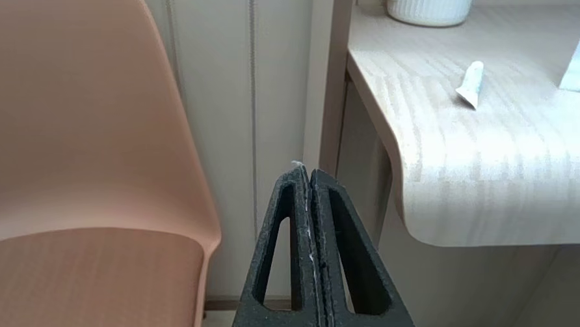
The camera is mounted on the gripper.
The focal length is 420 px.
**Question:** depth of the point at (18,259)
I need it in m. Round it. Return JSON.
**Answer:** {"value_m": 0.49}

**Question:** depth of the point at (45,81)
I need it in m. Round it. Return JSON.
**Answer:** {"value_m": 0.50}

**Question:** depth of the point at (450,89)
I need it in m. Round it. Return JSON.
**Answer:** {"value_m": 0.31}

